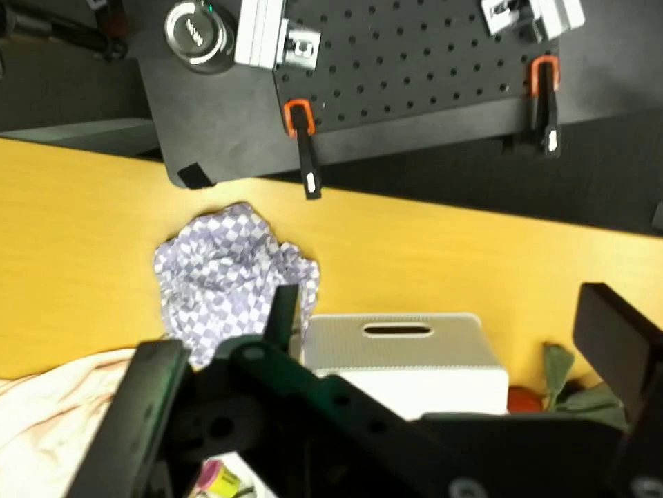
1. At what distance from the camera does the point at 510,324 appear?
It's roughly 31.9in from the lens.
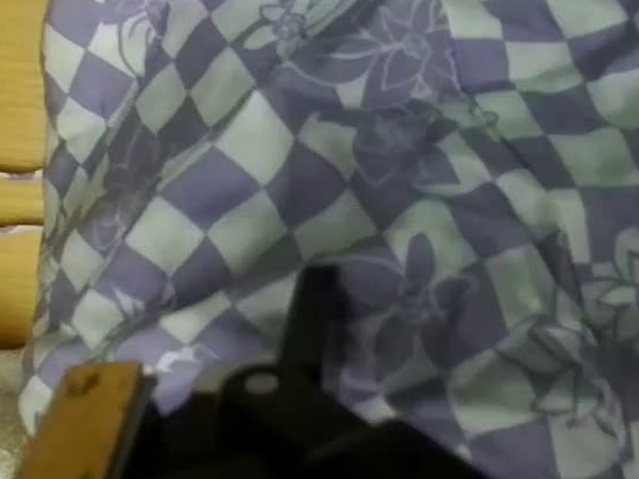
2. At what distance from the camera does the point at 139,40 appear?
It's roughly 8.6in from the lens.
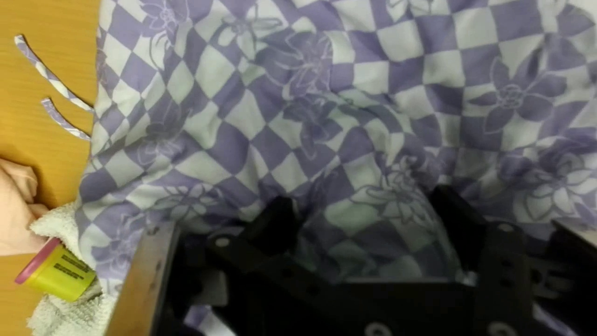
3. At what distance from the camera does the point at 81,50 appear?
It's roughly 12.6in from the lens.
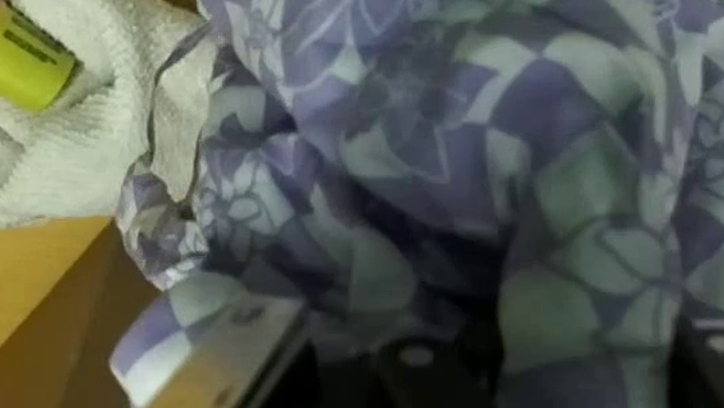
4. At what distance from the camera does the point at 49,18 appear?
It's roughly 19.9in from the lens.
